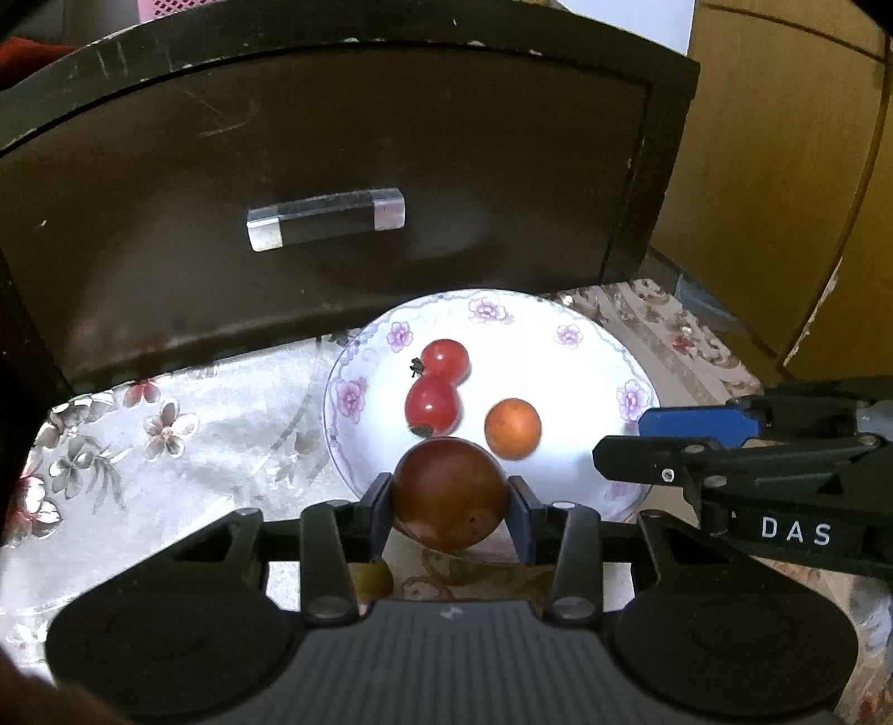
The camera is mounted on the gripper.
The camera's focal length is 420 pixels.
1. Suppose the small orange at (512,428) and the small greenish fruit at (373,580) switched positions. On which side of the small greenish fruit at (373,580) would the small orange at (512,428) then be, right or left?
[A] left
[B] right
A
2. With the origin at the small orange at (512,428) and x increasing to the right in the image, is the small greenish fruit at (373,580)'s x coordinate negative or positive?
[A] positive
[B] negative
B
